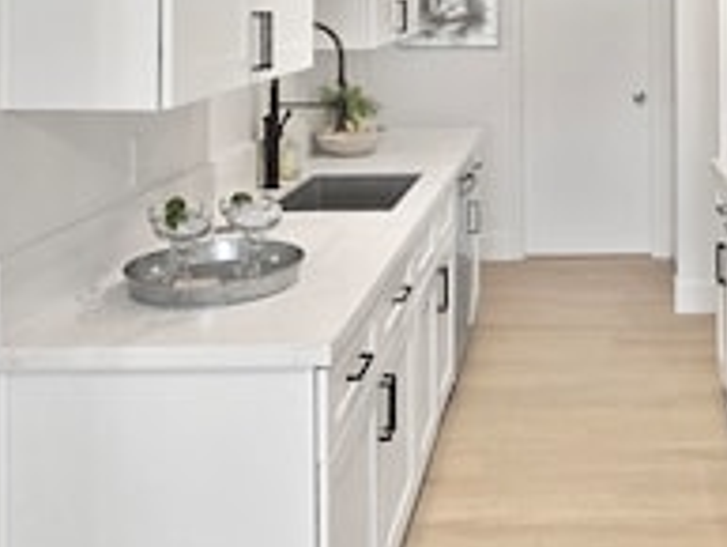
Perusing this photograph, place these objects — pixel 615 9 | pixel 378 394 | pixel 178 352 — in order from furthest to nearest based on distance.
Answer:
pixel 615 9
pixel 378 394
pixel 178 352

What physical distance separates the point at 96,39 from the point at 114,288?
0.73 meters

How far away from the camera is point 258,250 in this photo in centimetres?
329

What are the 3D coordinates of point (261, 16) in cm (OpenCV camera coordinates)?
(-25, -65, 323)

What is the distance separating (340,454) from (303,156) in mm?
2711

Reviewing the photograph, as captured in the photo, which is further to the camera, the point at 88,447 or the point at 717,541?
the point at 717,541

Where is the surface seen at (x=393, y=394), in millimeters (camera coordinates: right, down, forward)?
(94, 315, 3406)

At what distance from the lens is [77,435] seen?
2567 millimetres

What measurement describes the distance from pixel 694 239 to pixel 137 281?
12.3 feet

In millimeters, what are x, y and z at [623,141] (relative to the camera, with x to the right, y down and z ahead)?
(1557, -785, 7319)

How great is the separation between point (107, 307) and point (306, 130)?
2.78 meters

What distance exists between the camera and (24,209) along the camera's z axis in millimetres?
2705

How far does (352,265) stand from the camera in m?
3.19

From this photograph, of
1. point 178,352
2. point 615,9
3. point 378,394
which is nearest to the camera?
point 178,352

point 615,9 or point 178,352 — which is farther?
point 615,9

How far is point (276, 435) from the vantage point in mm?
2513

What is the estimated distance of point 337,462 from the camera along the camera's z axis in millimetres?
2644

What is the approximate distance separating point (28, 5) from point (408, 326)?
1554 mm

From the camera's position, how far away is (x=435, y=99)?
740 centimetres

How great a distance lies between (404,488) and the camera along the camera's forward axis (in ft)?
11.9

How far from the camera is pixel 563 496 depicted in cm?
398

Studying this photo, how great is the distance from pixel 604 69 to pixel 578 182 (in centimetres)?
70
